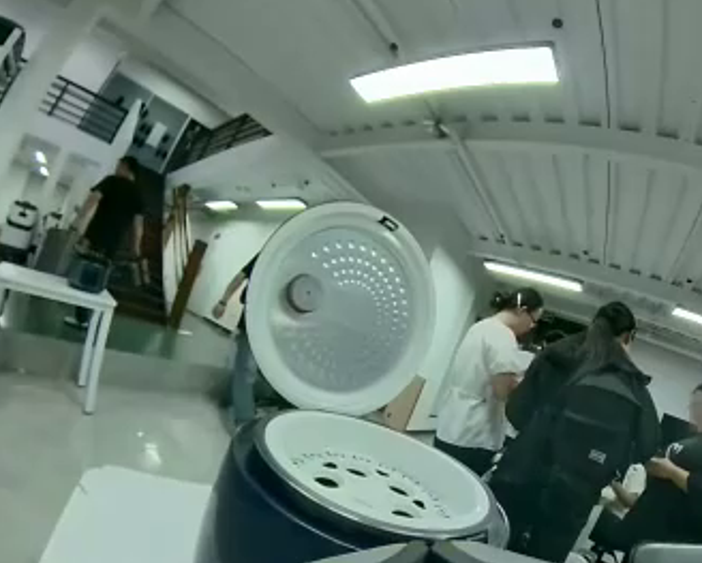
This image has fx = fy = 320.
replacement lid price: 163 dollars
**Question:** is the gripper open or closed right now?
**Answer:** it looks closed, with the tips meeting at the bottom edge of the photo.

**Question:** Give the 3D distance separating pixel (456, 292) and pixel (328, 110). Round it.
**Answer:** 2.4 m.

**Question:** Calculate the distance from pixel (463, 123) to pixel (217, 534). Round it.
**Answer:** 2.7 m.

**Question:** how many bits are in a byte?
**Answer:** eight bits

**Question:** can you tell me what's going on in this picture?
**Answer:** a rounded dark appliance with its white lid open sits in front of the camera in a bright indoor space, with several people standing or sitting in the background.

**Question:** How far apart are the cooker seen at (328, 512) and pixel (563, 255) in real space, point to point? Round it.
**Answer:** 4.0 m.

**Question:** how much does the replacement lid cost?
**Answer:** it costs 163 dollars.

